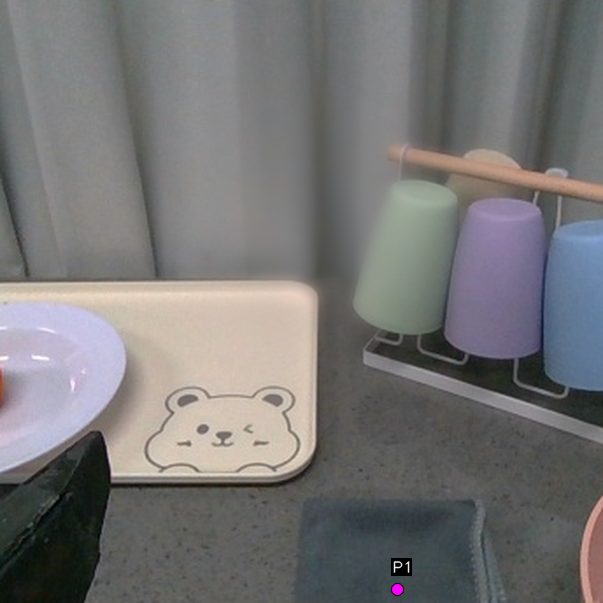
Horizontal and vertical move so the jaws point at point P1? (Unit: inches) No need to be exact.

Move 1 in right and 11 in down.

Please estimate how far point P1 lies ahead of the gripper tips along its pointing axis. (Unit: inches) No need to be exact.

Roughly 8 in ahead of the tips.

